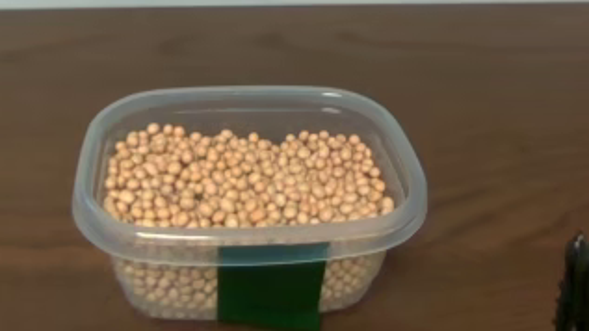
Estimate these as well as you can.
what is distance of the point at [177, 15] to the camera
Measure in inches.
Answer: Around 22.9 inches.
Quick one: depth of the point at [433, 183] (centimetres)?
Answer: Around 40.0 centimetres.
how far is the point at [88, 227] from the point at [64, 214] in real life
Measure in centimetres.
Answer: Around 11.4 centimetres.
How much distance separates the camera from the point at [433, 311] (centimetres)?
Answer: Around 31.7 centimetres.
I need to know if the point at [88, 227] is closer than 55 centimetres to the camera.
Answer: Yes.
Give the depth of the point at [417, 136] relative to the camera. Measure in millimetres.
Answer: Around 439 millimetres.
